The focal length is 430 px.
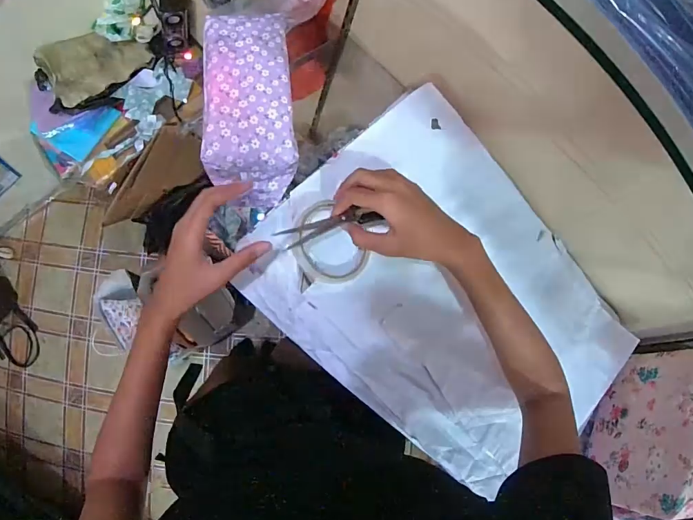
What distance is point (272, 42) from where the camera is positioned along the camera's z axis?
0.453m

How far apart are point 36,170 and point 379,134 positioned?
54.74 inches

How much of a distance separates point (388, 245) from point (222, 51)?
29.0 centimetres

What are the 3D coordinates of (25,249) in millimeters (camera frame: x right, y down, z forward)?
(-1153, 1, 1225)

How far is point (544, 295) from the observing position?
548 mm

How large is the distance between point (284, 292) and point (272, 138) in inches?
6.53

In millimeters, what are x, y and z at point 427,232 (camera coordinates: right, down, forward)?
(79, -25, 406)

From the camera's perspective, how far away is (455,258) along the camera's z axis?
41.2 centimetres

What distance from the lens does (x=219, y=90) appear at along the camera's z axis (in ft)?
1.395

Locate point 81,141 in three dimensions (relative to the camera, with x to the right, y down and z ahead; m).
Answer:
(-0.598, -0.257, 0.799)

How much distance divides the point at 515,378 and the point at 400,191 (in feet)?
0.803

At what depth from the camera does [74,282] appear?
4.187 feet

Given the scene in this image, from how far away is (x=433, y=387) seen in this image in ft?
1.561

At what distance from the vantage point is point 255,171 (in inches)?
17.61

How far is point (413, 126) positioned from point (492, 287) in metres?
0.221

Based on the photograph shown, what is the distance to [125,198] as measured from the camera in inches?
38.05

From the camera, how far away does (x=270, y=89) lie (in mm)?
439

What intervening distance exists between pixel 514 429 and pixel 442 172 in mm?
348
